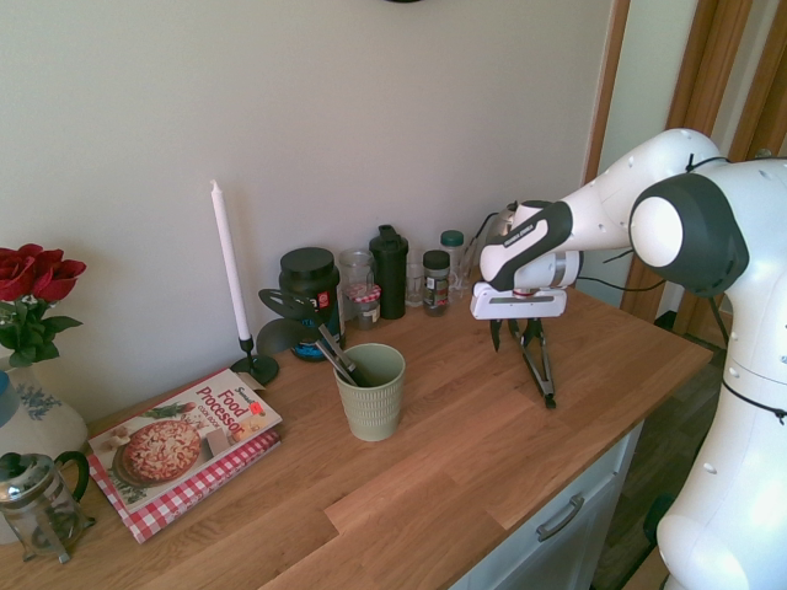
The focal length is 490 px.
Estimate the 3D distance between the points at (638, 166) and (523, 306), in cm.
48.8
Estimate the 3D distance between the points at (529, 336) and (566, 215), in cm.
45.0
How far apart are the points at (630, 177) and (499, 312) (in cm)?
48.4
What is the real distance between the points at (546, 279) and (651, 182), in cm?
31.3
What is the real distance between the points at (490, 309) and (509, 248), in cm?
24.9
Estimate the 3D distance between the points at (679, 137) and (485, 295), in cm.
50.5
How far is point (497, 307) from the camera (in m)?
1.008
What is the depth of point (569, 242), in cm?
67.6
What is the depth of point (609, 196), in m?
0.603
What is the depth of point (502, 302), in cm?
100.4
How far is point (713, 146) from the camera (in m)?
0.528
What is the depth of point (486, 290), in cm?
98.4
